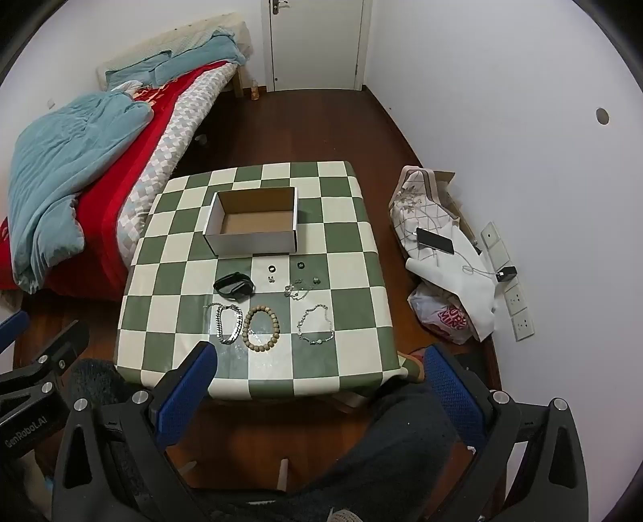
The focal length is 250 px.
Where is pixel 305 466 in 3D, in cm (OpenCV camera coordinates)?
(-4.6, 61.8, 61.2)

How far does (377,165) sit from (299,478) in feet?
5.050

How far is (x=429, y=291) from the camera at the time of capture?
81.6cm

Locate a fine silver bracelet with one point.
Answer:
[316, 324]

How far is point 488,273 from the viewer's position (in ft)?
2.290

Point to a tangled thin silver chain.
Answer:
[294, 292]

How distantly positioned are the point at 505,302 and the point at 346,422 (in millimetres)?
682

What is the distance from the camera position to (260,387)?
0.367 m

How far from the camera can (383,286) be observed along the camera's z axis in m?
0.467

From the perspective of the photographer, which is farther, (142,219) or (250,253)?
(142,219)

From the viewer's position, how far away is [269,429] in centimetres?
67.0

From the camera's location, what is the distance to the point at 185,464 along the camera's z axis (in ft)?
1.810

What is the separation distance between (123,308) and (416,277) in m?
1.007

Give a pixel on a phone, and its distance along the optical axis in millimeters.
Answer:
(435,241), 815 millimeters

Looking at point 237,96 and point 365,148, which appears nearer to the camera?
point 365,148

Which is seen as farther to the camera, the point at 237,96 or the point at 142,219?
the point at 237,96

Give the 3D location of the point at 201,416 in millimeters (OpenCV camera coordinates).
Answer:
(-401, 488, 667)

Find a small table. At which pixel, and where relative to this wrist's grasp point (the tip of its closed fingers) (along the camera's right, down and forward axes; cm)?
(354, 257), offset (6.7, -6.7, 36.3)

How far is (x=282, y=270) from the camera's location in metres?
0.473

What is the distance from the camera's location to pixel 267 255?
19.27 inches

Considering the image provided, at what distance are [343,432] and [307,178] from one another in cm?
76.5
